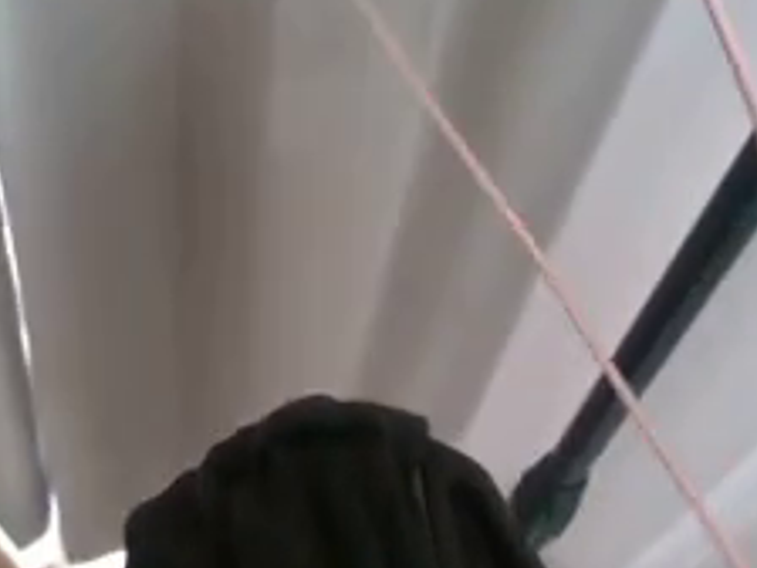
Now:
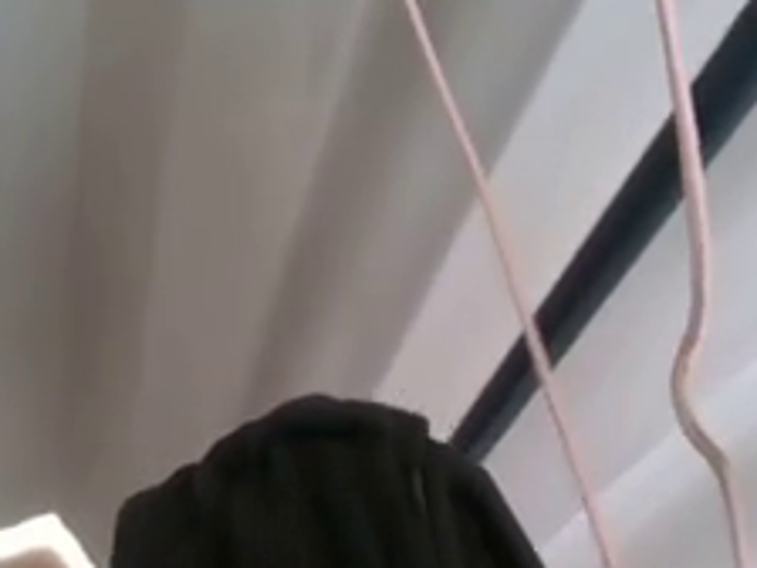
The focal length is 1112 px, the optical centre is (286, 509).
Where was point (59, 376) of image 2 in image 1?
[170, 399]
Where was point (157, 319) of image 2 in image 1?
[260, 342]
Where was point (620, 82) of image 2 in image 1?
[704, 83]
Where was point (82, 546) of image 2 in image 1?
hidden
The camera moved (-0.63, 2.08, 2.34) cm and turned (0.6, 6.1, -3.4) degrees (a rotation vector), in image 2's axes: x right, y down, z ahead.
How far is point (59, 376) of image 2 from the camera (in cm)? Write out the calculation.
Match in image 1: (170, 399)
Lens distortion: small
Without the rotation = (170, 399) rotated by (-0.6, -6.1, 3.4) degrees = (55, 399)
Disparity in y = 399 - 376 = 23 px
Pixels from centre = 399 - 509 = -110 px
Depth = (focal length * move down - pixels from centre * move ahead) / disparity = (1112 * 2.08 - (-110) * 2.34) / 23 = (2312.96 - (-257.4)) / 23 = 2570.36 / 23 = 111.8 cm
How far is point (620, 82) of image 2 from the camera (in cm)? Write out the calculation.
Match in image 1: (704, 83)
Lens distortion: small
Without the rotation = (704, 83) rotated by (-0.6, -6.1, 3.4) degrees = (595, 132)
Disparity in y = 132 - 82 = 50 px
Pixels from centre = 132 - 509 = -377 px
Depth = (focal length * move down - pixels from centre * move ahead) / disparity = (1112 * 2.08 - (-377) * 2.34) / 50 = (2312.96 - (-882.18)) / 50 = 3195.14 / 50 = 63.9 cm
